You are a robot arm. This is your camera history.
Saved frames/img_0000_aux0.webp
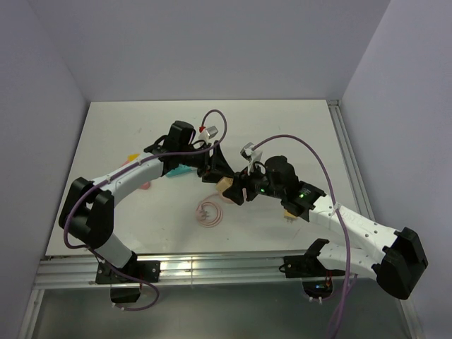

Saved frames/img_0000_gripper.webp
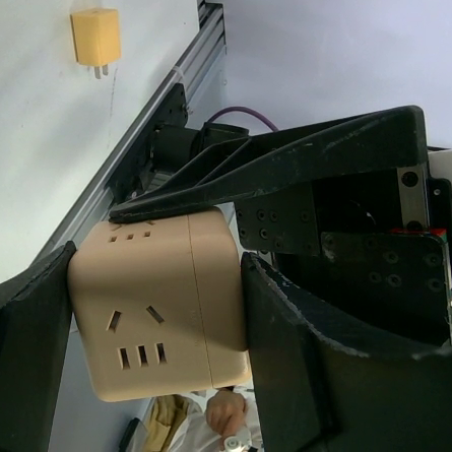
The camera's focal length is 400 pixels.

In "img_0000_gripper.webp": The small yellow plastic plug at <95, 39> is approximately 4.2 centimetres in width.
